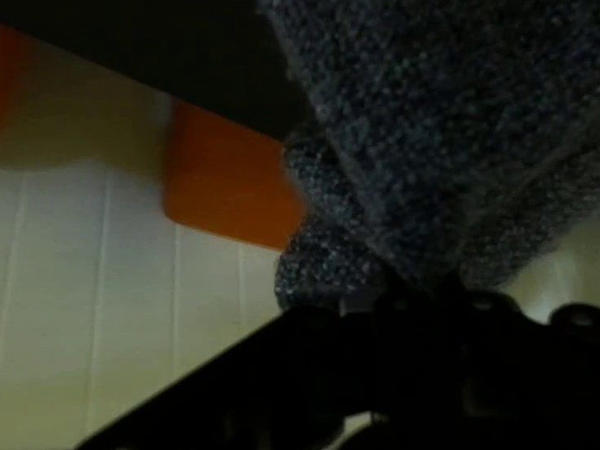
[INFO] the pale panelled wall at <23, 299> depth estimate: 53.2 centimetres
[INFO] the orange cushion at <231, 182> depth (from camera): 58.4 centimetres
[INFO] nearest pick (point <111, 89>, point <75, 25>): point <75, 25>
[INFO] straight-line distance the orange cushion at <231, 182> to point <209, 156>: 3.4 centimetres
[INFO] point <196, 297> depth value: 64.3 centimetres
